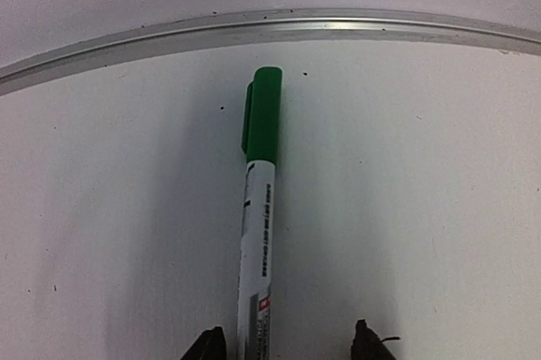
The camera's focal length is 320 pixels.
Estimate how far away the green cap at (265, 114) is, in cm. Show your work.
True size: about 1.3 cm
Opposite edges: (245, 113), (279, 115)
Size in the image = sqrt((279 - 245)^2 + (115 - 113)^2) = 34 px
Distance from the camera = focal length * true size / size in the image = 320 * 1.3 / 34 = 12.2 cm
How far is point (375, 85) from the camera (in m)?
0.134
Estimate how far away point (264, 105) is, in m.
0.114
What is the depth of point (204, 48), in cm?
14.9
